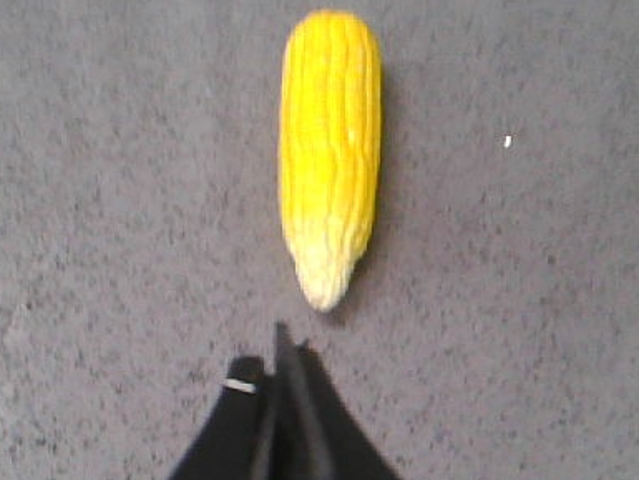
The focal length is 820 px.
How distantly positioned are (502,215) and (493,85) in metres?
0.100

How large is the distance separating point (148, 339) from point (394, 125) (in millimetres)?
180

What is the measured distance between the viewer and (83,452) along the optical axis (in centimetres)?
31.3

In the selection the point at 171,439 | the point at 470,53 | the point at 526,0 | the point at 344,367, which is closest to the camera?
the point at 171,439

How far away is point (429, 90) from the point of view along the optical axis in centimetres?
46.2

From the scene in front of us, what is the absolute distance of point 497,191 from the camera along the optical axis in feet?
1.349

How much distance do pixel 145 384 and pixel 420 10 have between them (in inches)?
11.97

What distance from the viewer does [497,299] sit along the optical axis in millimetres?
369

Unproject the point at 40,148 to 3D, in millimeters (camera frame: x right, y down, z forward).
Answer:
(-146, -48, 419)

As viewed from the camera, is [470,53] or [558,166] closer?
[558,166]

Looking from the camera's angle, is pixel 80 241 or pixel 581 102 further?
pixel 581 102

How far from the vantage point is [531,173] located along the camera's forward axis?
421mm

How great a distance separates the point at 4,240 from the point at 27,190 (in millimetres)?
33

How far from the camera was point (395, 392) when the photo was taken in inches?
13.23

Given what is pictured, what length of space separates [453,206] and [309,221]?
9.1 cm

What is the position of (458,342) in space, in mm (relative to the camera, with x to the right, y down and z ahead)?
(58, 43, 353)

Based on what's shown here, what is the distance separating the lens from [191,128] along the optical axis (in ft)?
1.426

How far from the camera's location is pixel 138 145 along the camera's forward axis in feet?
1.392

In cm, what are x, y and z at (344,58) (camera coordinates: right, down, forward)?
(1.2, -9.0, 40.3)

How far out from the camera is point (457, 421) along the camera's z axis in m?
0.329

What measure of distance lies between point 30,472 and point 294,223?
0.142m

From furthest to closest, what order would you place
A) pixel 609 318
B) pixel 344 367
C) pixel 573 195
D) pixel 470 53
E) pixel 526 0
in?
pixel 526 0 → pixel 470 53 → pixel 573 195 → pixel 609 318 → pixel 344 367

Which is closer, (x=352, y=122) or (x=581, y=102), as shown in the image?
(x=352, y=122)
